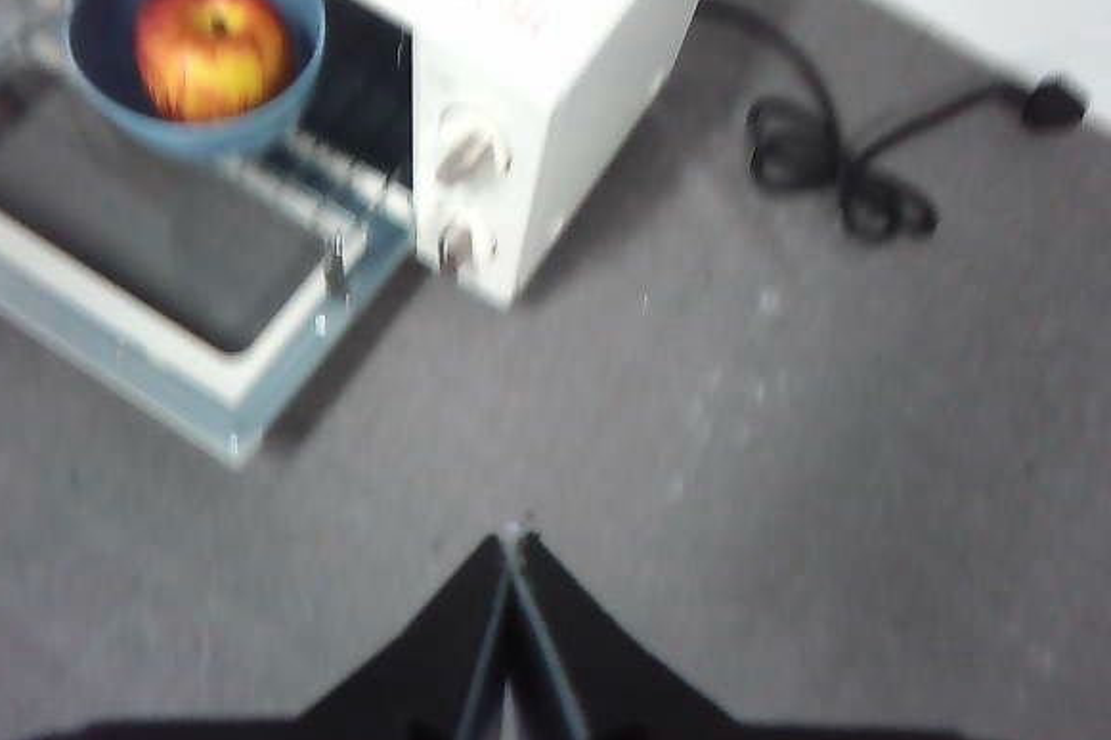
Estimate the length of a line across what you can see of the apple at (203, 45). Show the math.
True span ≈ 7.2 cm
Endpoints: (134, 63), (286, 25)
Span in the image = √((286 - 134)² + (63 - 25)²) = 157 px
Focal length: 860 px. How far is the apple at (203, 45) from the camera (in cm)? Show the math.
Distance = focal length × true span / span in the image = 860 × 7.2 / 157 = 39.4 cm
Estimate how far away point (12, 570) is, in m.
0.45
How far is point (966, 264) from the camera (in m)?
0.59
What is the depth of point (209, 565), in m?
0.46
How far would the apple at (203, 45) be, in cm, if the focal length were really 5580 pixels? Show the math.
Distance = focal length × true span / span in the image = 5580 × 7.2 / 157 = 255.9 cm
